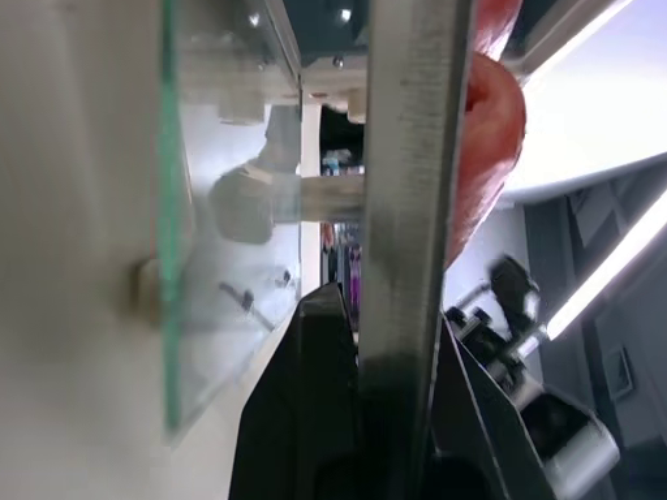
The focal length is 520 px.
the depth at pixel [444, 416]?

about 2.5in

the depth at pixel [386, 421]?

about 2.4in

the depth at pixel [332, 412]?

about 2.4in

the depth at pixel [321, 405]?

about 2.5in

the depth at pixel [388, 168]?

about 2.2in

the depth at pixel [502, 406]?

about 2.7in

what's the real distance pixel [353, 363] to pixel [388, 168]

about 1.1in

